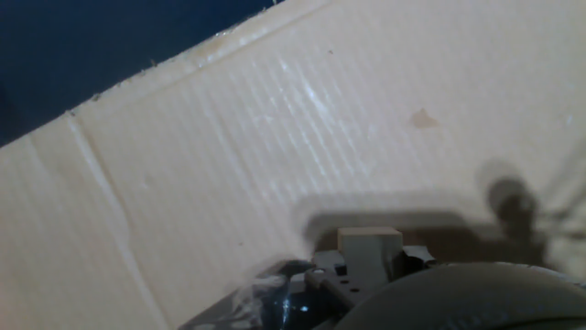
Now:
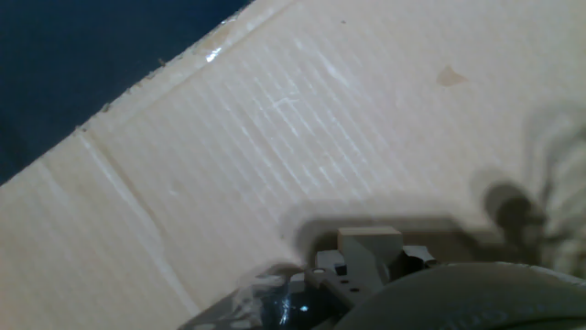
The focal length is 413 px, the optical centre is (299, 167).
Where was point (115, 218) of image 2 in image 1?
[89, 201]
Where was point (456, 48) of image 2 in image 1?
[433, 92]
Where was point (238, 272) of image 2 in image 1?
[194, 270]
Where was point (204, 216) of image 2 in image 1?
[171, 213]
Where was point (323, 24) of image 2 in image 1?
[311, 50]
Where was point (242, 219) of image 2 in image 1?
[205, 221]
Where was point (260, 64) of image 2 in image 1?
[246, 79]
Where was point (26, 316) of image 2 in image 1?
out of view
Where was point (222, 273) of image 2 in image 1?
[179, 268]
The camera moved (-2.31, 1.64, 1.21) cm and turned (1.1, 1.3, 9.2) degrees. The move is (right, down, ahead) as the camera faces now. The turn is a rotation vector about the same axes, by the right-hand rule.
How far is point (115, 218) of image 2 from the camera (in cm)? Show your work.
Match in image 1: (89, 201)
Lens distortion: small
Without the rotation = (89, 201) rotated by (-1.1, -1.3, -9.2) degrees = (85, 244)
Parallax in x = 85 - 115 = -30 px
Pixels from centre = 85 - 299 = -214 px
Depth = (focal length * move right - pixels from centre * move ahead) / parallax = (413 * (-2.31) - (-214) * 1.21) / (-30) = (-954.03 - (-258.94)) / (-30) = -695.09 / (-30) = 23.2 cm
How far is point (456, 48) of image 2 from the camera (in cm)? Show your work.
Match in image 1: (433, 92)
Lens distortion: small
Without the rotation = (433, 92) rotated by (-1.1, -1.3, -9.2) degrees = (409, 81)
Parallax in x = 409 - 456 = -47 px
Pixels from centre = 409 - 299 = 110 px
Depth = (focal length * move right - pixels from centre * move ahead) / parallax = (413 * (-2.31) - 110 * 1.21) / (-47) = (-954.03 - 133.1) / (-47) = -1087.13 / (-47) = 23.1 cm
